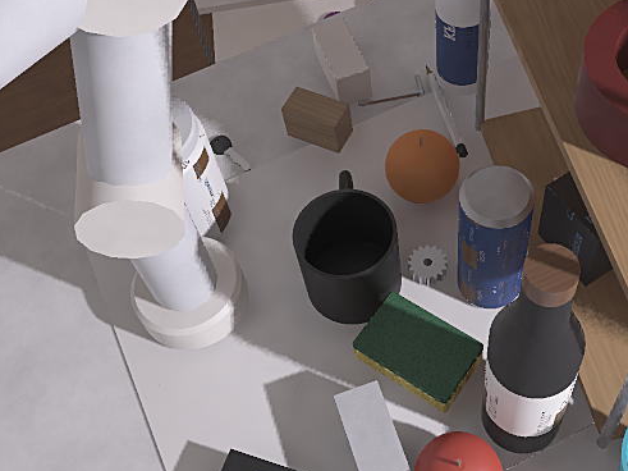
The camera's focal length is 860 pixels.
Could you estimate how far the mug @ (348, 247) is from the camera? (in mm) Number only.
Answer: 739
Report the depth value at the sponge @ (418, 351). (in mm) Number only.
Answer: 657
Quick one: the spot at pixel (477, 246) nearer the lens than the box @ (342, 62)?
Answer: yes
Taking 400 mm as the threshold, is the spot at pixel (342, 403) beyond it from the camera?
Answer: yes
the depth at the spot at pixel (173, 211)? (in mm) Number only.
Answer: 555
